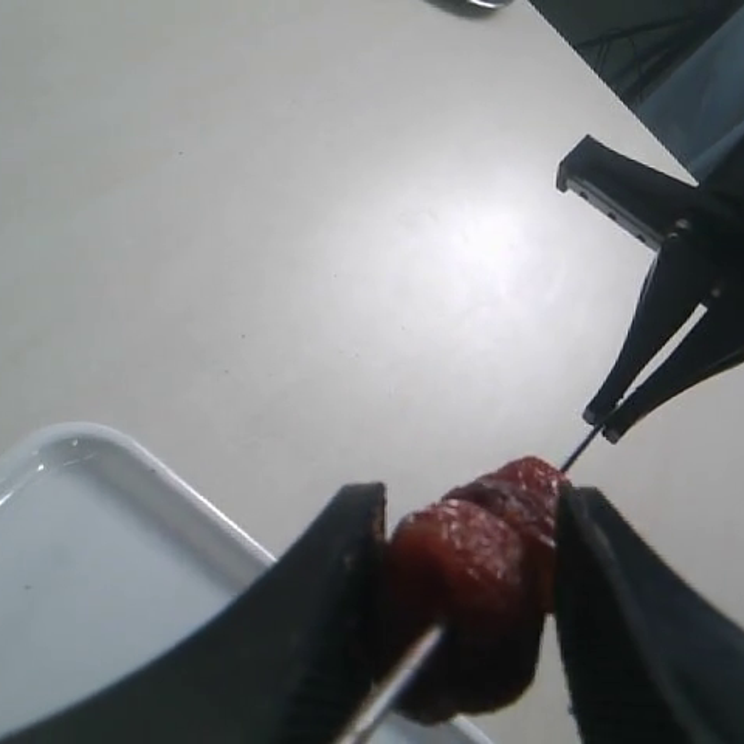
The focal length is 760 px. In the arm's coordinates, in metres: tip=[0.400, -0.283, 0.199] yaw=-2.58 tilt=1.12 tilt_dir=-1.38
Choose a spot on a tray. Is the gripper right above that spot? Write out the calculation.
Tray: at (106, 558)
Where the gripper would land: (480, 540)
Offset right in the picture ≈ -0.010 m
Offset up in the picture ≈ 0.059 m (as if seen from straight overhead; perspective puts the point's pixel below the landing spot)
Picture right, in the arm's axes = (cos(yaw), sin(yaw)) = (cos(-2.58), sin(-2.58)) = (-0.846, -0.533)
Picture up, in the arm's axes = (-sin(yaw), cos(yaw)) = (0.533, -0.846)
Move = offset right × picture right + offset up × picture up = -0.010 × (-0.846, -0.533) + 0.059 × (0.533, -0.846) = (0.040, -0.045) m
Goal = tip + move = (0.400, -0.283) + (0.040, -0.045) = (0.440, -0.328) m
Distance to move = √(0.040² + (-0.045)²) = 0.060 m
Lined up (within 0.02 m)? 0.060 ≥ 0.02, so no
